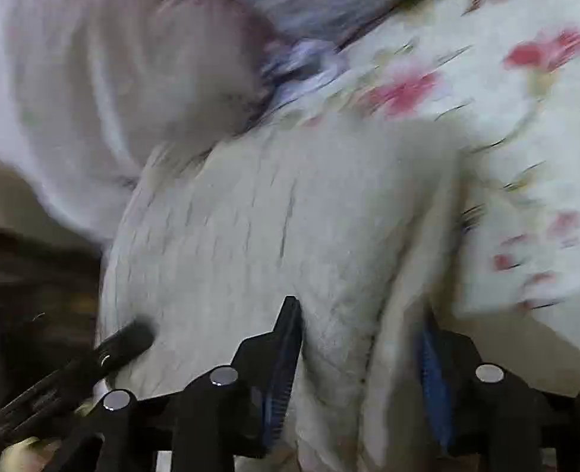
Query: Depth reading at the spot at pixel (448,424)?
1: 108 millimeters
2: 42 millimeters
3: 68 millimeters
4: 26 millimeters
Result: 3
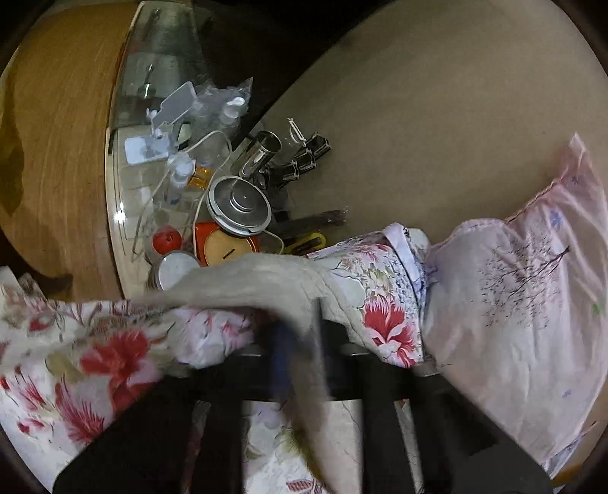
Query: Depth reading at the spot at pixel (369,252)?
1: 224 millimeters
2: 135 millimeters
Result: 1
